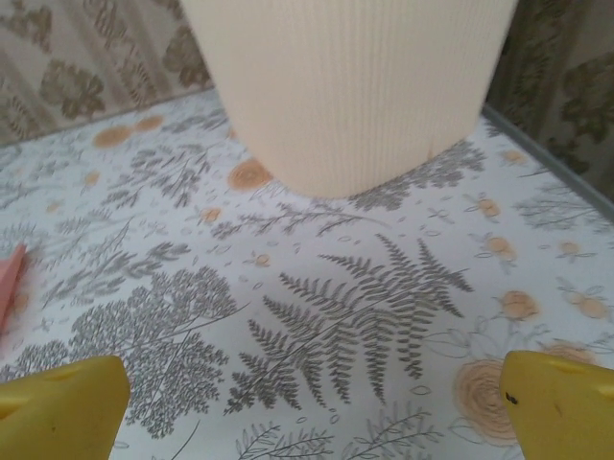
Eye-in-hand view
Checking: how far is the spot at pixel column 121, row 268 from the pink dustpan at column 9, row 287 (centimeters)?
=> About 7.7 centimetres
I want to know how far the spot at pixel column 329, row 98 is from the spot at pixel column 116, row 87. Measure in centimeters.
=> About 33.4 centimetres
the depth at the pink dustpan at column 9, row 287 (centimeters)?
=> About 26.2 centimetres
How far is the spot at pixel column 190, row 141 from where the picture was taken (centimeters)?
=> About 36.8 centimetres
